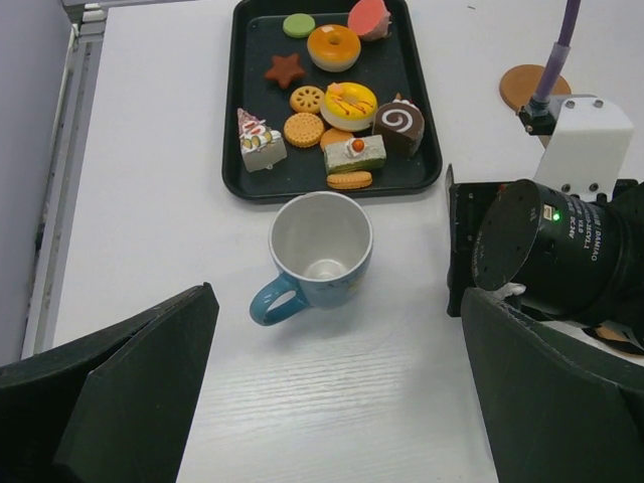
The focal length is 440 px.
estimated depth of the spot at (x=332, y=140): 0.506 metres
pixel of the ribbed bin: no ribbed bin in this image
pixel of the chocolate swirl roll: (x=397, y=119)
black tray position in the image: (x=232, y=121)
